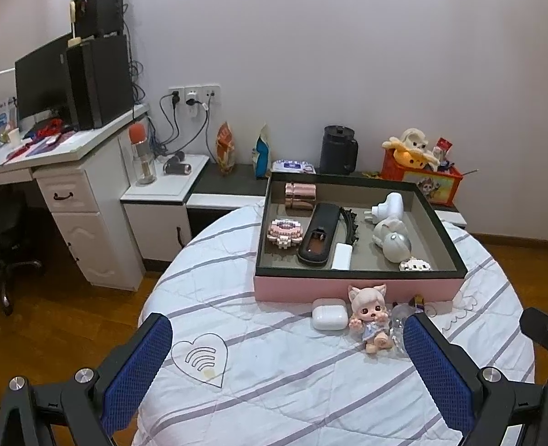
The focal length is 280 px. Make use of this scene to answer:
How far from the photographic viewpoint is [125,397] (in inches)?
2.57

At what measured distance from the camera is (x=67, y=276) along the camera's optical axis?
124.6 cm

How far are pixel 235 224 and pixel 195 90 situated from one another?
37.30 inches

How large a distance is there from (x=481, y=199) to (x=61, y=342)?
7.709ft

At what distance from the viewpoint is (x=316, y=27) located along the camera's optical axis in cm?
94.2

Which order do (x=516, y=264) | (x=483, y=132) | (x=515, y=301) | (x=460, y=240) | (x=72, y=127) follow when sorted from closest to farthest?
(x=515, y=301), (x=460, y=240), (x=72, y=127), (x=483, y=132), (x=516, y=264)

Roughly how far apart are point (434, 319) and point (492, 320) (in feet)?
0.343

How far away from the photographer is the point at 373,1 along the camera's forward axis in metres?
0.831

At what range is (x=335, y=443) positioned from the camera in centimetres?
20.2

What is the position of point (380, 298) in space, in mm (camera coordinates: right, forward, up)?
(122, 299, -87)

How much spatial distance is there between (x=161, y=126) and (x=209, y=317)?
119.5 cm

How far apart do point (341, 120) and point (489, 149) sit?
84.4 centimetres

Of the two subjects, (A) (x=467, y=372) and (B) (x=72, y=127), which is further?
(B) (x=72, y=127)

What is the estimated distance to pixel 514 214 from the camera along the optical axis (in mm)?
1339

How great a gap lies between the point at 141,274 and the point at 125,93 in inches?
33.95

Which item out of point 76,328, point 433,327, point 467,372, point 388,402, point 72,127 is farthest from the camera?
point 76,328

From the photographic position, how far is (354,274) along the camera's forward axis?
31.2 centimetres

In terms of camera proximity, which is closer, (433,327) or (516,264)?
(433,327)

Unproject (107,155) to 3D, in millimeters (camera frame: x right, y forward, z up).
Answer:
(-648, 931, 265)

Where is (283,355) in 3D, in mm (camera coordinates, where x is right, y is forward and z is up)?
(10, 285, -146)

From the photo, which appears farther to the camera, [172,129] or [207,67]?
[172,129]

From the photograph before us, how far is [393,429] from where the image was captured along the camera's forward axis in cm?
20.7

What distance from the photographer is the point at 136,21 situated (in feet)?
3.037
